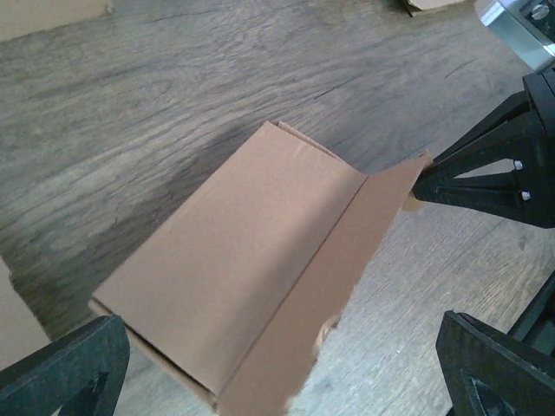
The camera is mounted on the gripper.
Prompt: is the cardboard at (23, 337) farther than 5 in from the gripper fingertips, measured straight-line? Yes or no?
Response: Yes.

Prompt: Which way along the image's horizontal axis does the cardboard at (23, 337) need to go to meet the box at (231, 296)? Reply with left or right.
Response: right

Prompt: Moving 2 in along the pointing direction, do the gripper's fingertips overshoot the box at (231, 296)? Yes or no?
Response: No.

